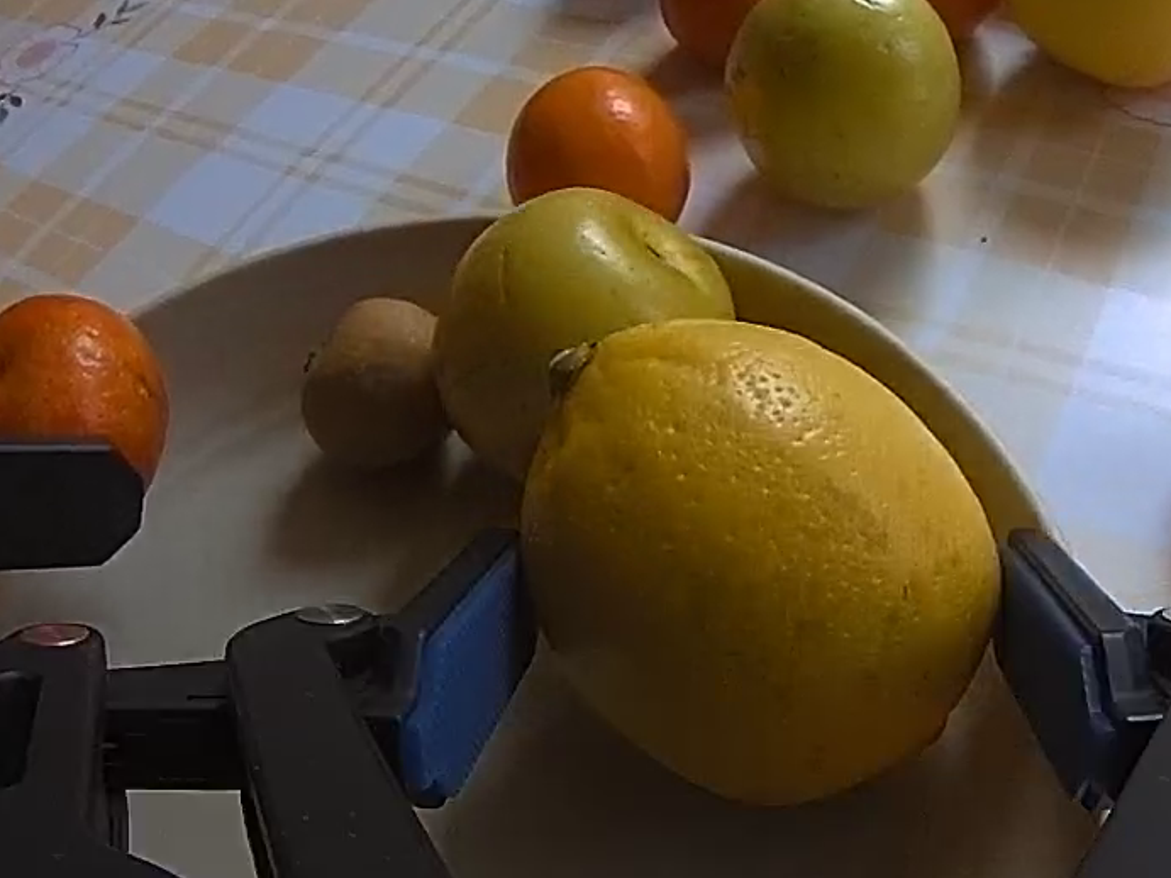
### Would you mind estimating how wide the big lemon at x=761, y=570 is? (Unit: centimeters) Roughly is fine. Tell me briefly.
Edge to edge, the big lemon at x=761, y=570 spans 5 centimetres.

### Estimate the distance between the camera and the plate at x=565, y=814. (Unit: centimeters) Roughly is fine. Answer in a sentence.
From the look of it, the plate at x=565, y=814 is 17 centimetres from the camera.

### Distance of the big lemon at x=761, y=570 from the lens? (Unit: centimeters) Roughly is fine. Answer in a sentence.
The estimated depth of the big lemon at x=761, y=570 from the camera is 12 centimetres.

### What's the length of the vector from the plate at x=565, y=814 to the big lemon at x=761, y=570? (Unit: centimeters) Roughly is fine. Answer in a sentence.
The distance of the plate at x=565, y=814 from the big lemon at x=761, y=570 is about 8 centimetres.

